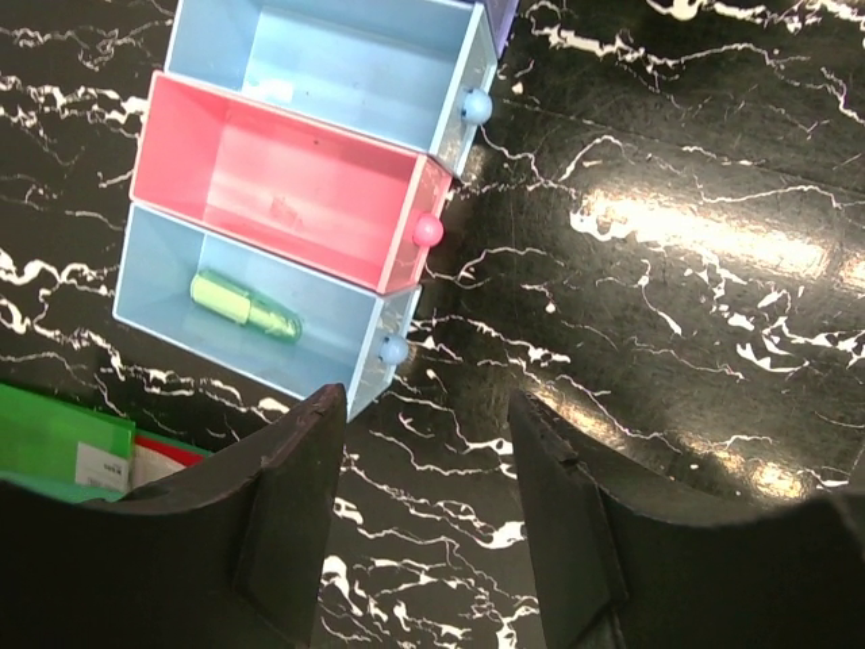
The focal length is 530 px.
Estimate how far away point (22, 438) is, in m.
0.43
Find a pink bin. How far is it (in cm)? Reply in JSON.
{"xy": [346, 203], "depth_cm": 35.0}
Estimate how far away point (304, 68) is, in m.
0.35
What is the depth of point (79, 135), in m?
0.40
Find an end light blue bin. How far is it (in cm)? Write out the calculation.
Pixel: (157, 277)
Opposite edges: (120, 275), (404, 358)
Size in the image = √((404 - 120)² + (358 - 275)²) = 296 px
Actual size ≈ 18.2 cm
Distance = focal length × actual size / size in the image = 530 × 18.2 / 296 = 32.6 cm
